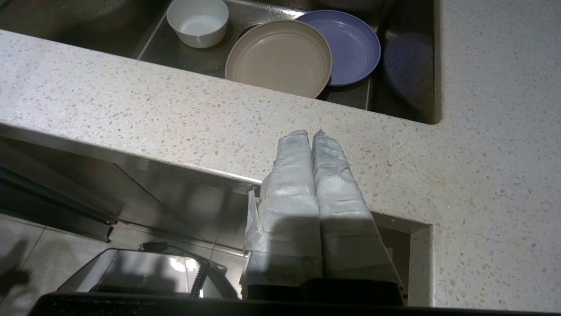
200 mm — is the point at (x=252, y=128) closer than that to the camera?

No

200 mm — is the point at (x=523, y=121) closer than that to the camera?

No

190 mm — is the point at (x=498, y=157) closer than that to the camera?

No

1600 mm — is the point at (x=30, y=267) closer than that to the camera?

Yes

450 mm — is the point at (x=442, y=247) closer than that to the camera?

Yes

